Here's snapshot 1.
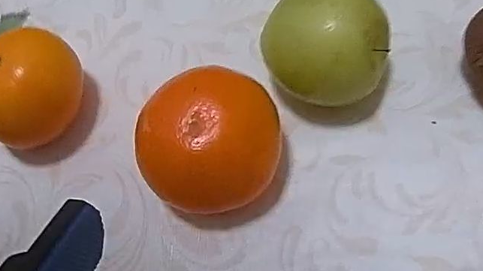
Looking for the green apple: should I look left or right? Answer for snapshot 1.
Right.
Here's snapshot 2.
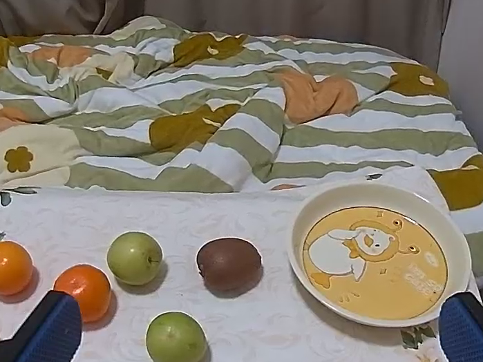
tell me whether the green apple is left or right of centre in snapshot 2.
Left.
